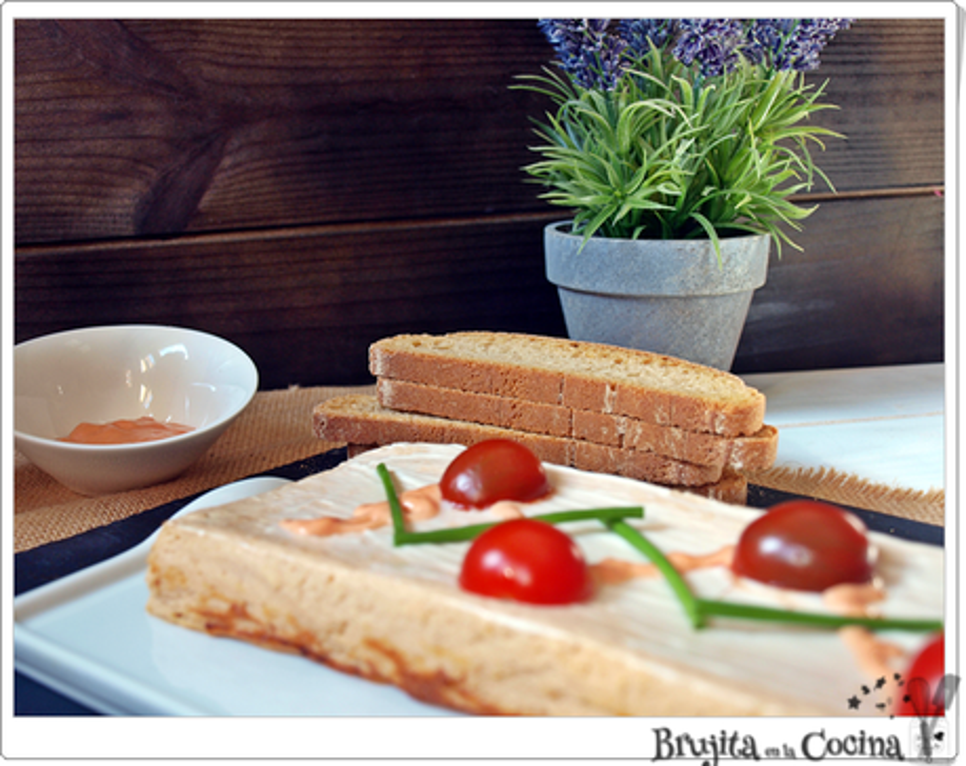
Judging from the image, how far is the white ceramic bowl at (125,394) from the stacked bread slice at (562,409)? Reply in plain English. About 15.0 centimeters, straight-line.
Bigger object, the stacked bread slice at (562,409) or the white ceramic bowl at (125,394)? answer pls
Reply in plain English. The stacked bread slice is the larger one.
